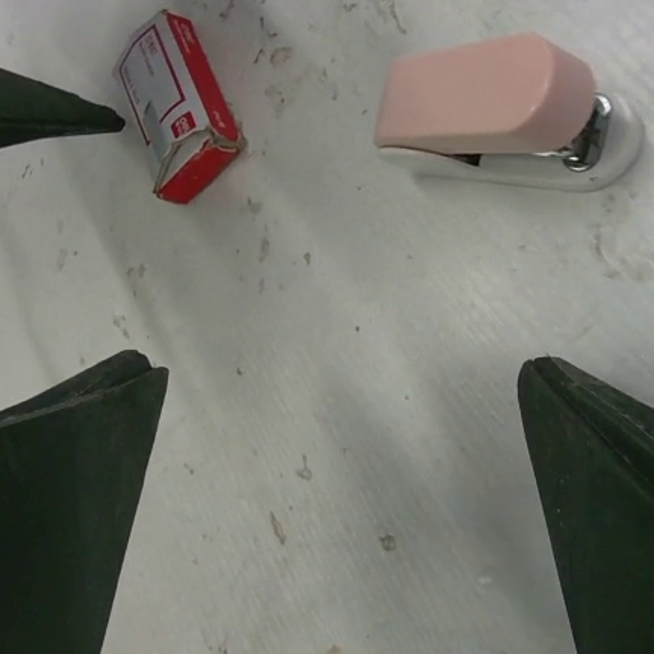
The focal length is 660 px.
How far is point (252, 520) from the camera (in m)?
0.231
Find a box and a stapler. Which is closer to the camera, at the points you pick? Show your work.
Box: pixel (183, 117), depth ≈ 24.0 cm
Stapler: pixel (495, 115), depth ≈ 13.9 cm
Depths: 13.9 < 24.0
Closer: stapler
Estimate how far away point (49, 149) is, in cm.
33.0
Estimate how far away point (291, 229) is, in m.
0.230
